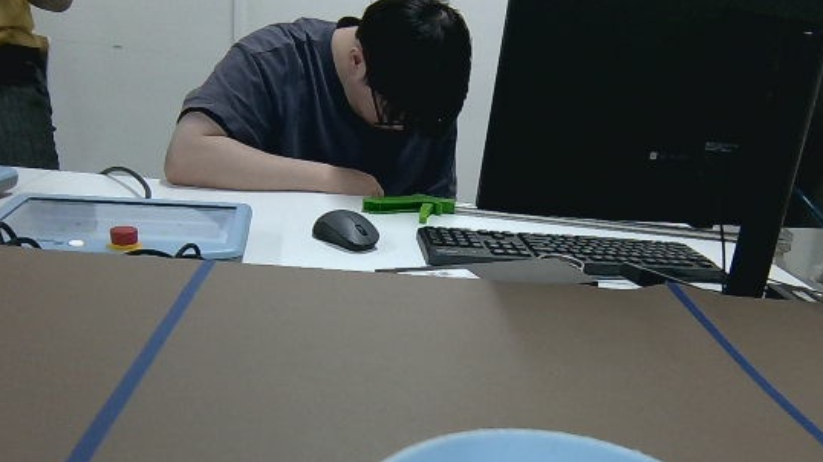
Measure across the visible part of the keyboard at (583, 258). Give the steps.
Real span ≈ 43.0 cm
Edge pixels: (421, 247), (717, 267)
Apparent span = √((717 − 421)² + (267 − 247)²) = 297 px
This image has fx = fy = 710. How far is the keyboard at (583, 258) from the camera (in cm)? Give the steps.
Distance from the camera = focal length × real span / apparent span = 710 × 43.0 / 297 = 102.8 cm
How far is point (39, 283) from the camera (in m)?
0.493
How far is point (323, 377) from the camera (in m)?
0.417
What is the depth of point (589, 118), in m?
0.683
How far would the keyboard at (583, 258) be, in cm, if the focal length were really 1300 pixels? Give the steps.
Distance from the camera = focal length × real span / apparent span = 1300 × 43.0 / 297 = 188.2 cm
